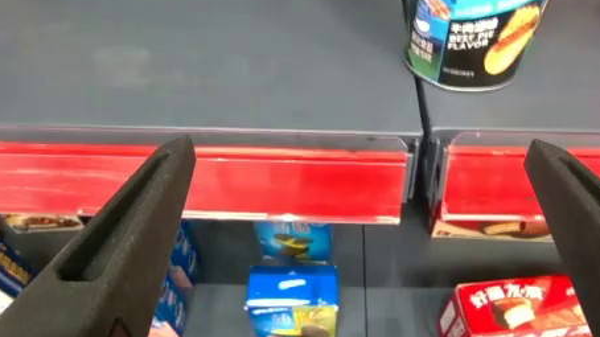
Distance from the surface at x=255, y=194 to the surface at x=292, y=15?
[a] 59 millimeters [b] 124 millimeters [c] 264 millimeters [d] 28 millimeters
b
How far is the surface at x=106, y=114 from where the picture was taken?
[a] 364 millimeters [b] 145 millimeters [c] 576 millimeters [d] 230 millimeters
d
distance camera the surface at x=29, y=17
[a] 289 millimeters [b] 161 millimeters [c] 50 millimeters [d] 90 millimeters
a
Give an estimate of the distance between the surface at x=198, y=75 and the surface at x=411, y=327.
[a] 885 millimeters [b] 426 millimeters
b
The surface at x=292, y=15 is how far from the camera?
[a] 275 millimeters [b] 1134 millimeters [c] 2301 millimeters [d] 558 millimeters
a
